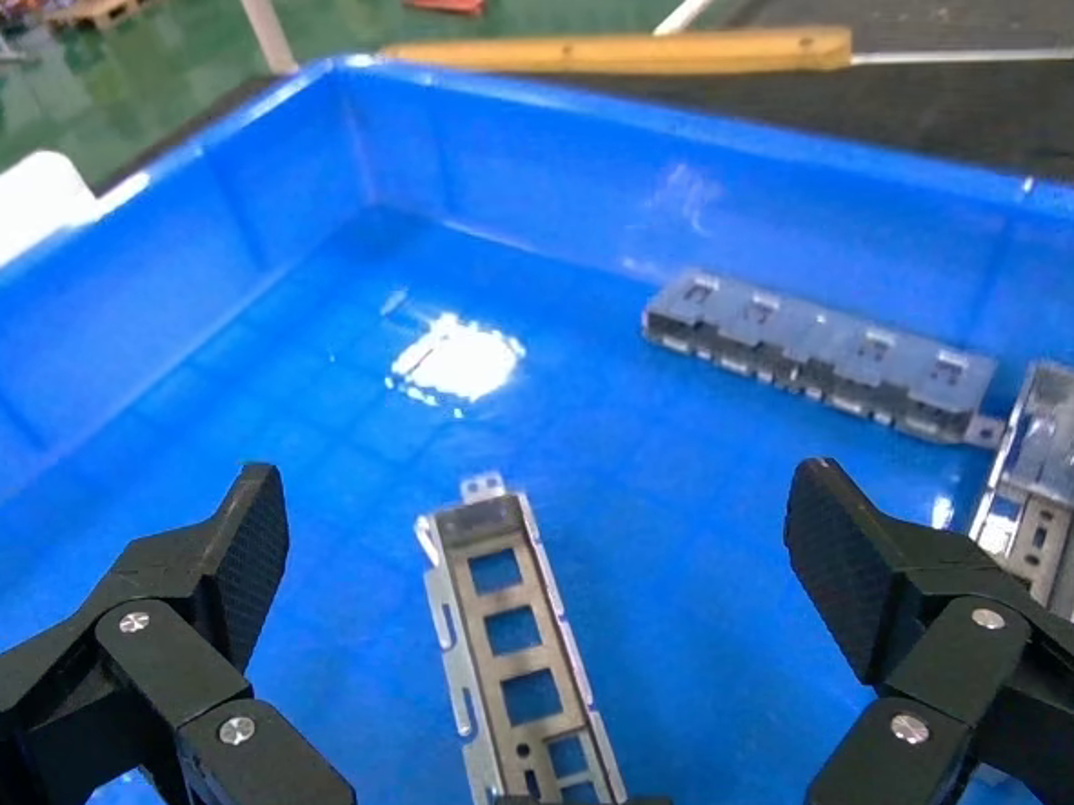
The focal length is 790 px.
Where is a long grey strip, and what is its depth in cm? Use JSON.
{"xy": [820, 353], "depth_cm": 28.1}
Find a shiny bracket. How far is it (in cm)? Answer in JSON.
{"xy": [1067, 473], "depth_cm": 22.2}
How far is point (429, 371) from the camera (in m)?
0.320
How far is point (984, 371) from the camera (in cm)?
26.3
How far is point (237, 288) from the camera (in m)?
0.361
